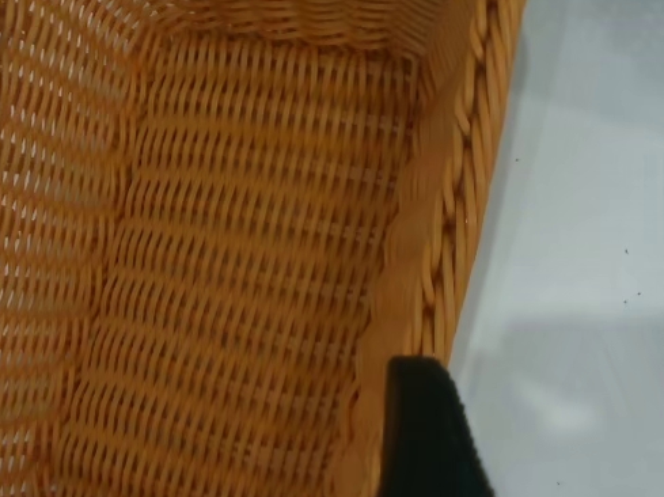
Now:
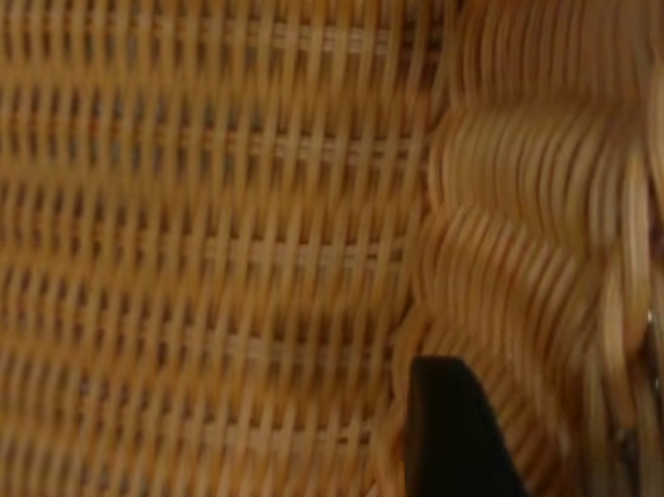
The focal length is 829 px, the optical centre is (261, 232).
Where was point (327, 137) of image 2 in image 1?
[333, 222]
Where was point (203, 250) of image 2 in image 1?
[256, 280]
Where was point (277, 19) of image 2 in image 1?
[313, 158]
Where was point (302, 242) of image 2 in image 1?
[312, 279]
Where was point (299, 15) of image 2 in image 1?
[325, 157]
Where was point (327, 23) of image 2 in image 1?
[339, 163]
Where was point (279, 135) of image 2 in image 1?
[307, 218]
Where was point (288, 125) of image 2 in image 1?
[312, 213]
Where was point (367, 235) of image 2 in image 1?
[348, 277]
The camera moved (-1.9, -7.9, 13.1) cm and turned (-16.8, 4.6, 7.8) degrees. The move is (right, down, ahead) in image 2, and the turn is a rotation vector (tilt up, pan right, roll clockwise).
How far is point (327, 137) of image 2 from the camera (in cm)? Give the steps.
In image 1: (333, 222)
Lens distortion: small
Corrected for the turn = (333, 222) rotated by (16.8, -4.6, -7.8) degrees = (249, -34)
Parallax in y = -34 - 137 = -171 px
Pixels from centre = -34 - 232 = -266 px
Depth = (focal length × move down - pixels from centre × move ahead) / parallax = (829 × (-7.9) - (-266) × 13.1) / (-171) = (-6549.1 - (-3484.6)) / (-171) = -3064.5 / (-171) = 17.9 cm
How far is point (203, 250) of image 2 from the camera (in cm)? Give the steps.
In image 1: (256, 280)
Lens distortion: small
Corrected for the turn = (256, 280) rotated by (16.8, -4.6, -7.8) degrees = (178, 38)
Parallax in y = 38 - 250 = -212 px
Pixels from centre = 38 - 232 = -194 px
Depth = (focal length × move down - pixels from centre × move ahead) / parallax = (829 × (-7.9) - (-194) × 13.1) / (-212) = (-6549.1 - (-2541.4)) / (-212) = -4007.7 / (-212) = 18.9 cm
